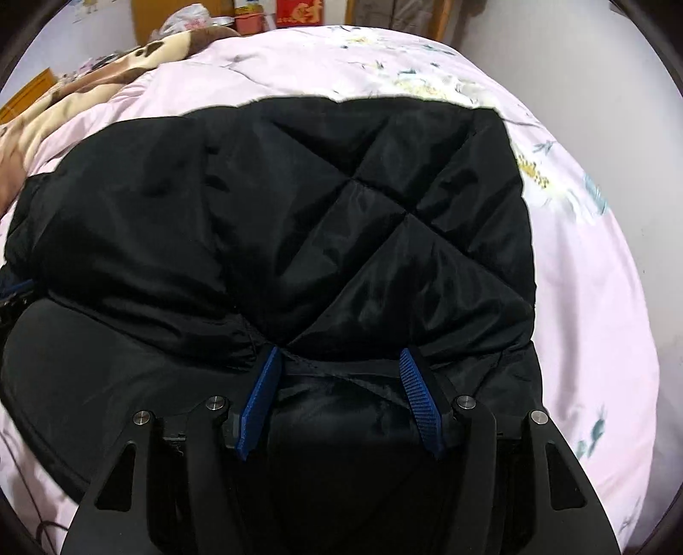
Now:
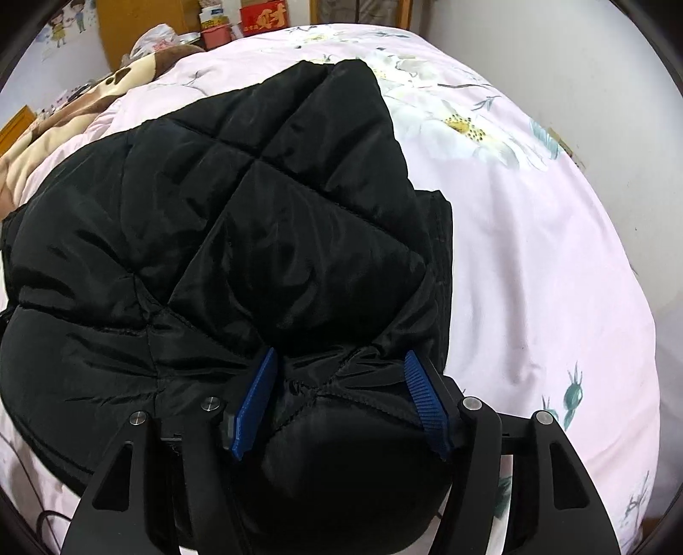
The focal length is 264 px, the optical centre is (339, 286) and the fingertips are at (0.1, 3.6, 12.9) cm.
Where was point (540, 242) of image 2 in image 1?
[591, 294]
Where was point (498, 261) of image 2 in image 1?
[559, 312]
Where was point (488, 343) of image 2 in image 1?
[544, 382]
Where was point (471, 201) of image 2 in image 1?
[540, 250]
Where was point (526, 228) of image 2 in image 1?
[583, 283]
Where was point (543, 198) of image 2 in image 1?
[592, 253]
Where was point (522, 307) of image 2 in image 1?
[576, 356]
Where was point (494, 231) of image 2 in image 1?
[557, 282]
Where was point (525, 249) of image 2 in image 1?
[581, 304]
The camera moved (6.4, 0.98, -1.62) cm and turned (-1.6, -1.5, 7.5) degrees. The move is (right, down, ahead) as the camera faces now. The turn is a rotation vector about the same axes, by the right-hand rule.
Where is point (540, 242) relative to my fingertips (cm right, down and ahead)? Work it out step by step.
Match in image 1: (591, 294)
Lens distortion: too large to triangulate
Depth ≈ 15.9 cm
Right of the camera ≈ 15.6 cm
Down from the camera ≈ -3.4 cm
From the fingertips = (right, down, depth) − fingertips = (15.6, -3.4, 15.9) − (0.1, 3.6, 12.9) = (15.5, -7.0, 3.0) cm
Between the fingers? no
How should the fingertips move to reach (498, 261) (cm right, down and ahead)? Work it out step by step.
Match in image 1: (559, 312)
Lens distortion: too large to triangulate
Depth ≈ 15.7 cm
Right of the camera ≈ 10.9 cm
Down from the camera ≈ -1.7 cm
From the fingertips = (right, down, depth) − fingertips = (10.9, -1.7, 15.7) − (0.1, 3.6, 12.9) = (10.8, -5.3, 2.8) cm
Between the fingers? no
